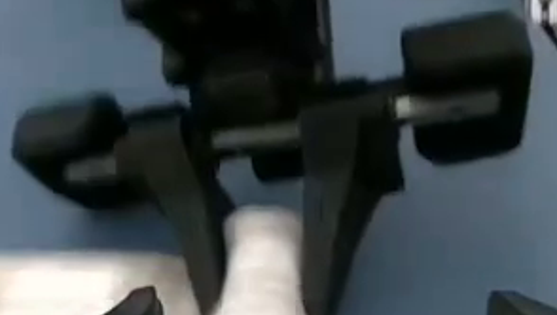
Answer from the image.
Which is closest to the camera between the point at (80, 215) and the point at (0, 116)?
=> The point at (80, 215)
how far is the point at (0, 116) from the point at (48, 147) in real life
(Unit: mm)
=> 145 mm
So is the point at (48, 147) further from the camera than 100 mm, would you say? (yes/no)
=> Yes
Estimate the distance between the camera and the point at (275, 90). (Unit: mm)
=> 231 mm
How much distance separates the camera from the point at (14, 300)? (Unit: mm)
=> 234 mm
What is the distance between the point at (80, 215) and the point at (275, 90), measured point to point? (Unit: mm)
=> 117 mm
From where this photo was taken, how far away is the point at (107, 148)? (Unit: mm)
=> 252 mm
